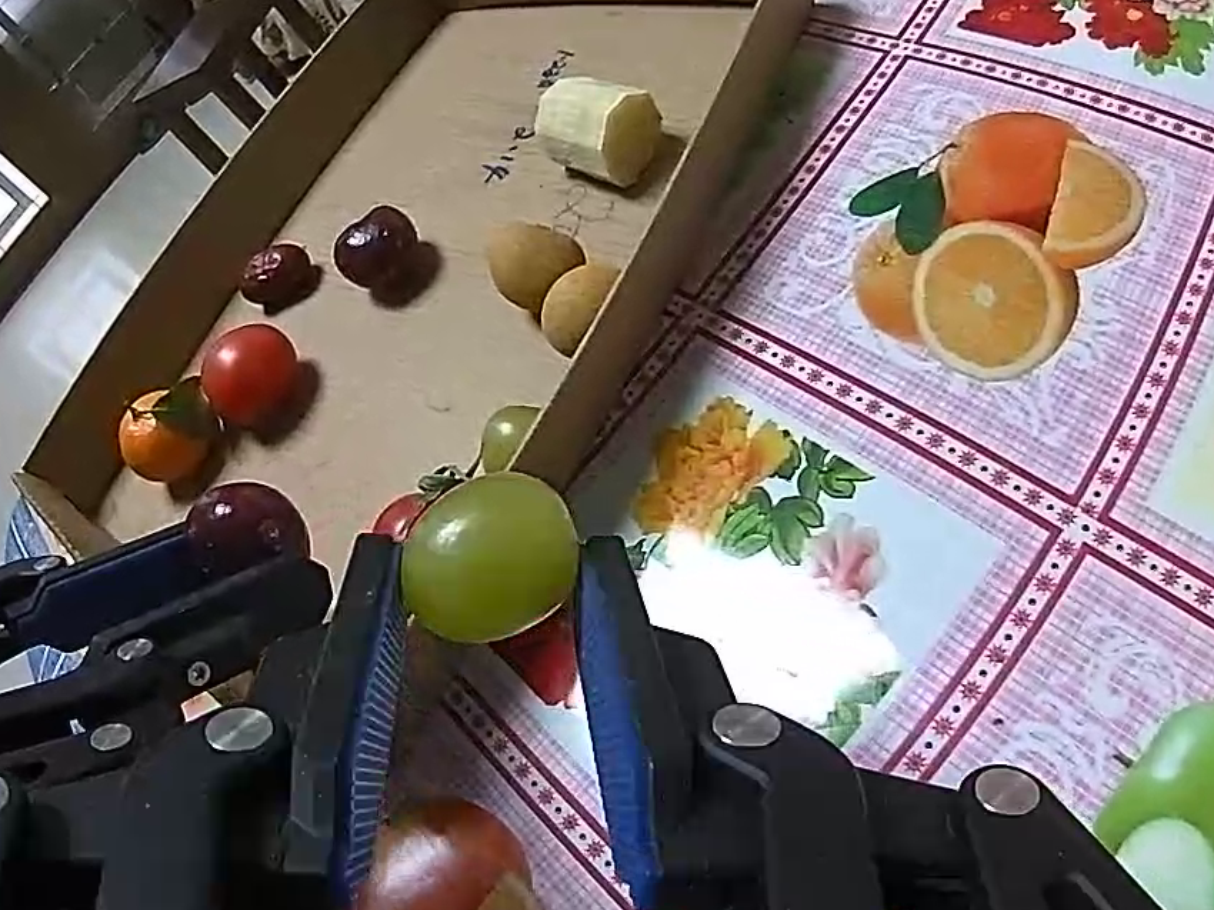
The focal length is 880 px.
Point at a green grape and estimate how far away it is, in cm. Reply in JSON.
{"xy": [492, 556], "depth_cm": 11.1}
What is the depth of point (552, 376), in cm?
25.3
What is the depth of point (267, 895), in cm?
6.4
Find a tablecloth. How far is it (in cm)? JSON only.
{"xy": [1174, 353], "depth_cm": 16.0}
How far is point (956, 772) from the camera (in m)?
0.142
